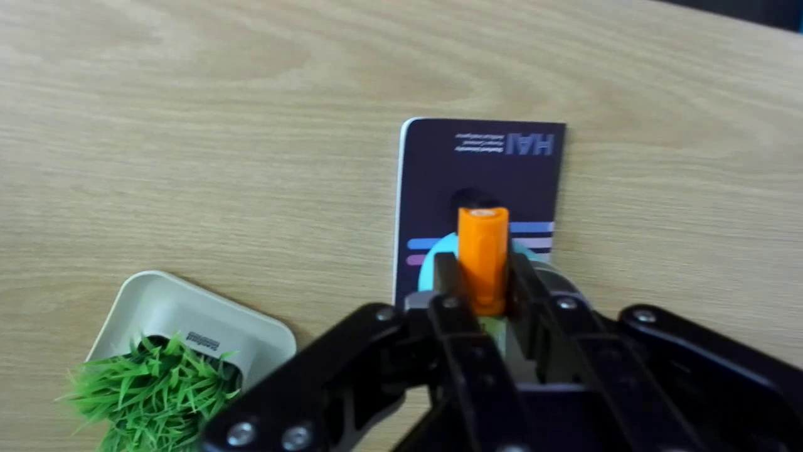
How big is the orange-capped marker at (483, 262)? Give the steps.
Physical size: about 3.7 cm
Endpoints: (483, 208), (483, 315)
Size in the image = 315 - 208 = 107 px
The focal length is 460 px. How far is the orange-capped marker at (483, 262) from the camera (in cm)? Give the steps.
Depth = focal length * physical size / size in the image = 460 * 3.7 / 107 = 15.9 cm
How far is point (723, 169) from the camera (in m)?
0.417
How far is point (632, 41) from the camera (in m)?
0.375
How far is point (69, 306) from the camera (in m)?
0.351
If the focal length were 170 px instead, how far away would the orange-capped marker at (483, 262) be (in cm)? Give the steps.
Depth = focal length * physical size / size in the image = 170 * 3.7 / 107 = 5.9 cm
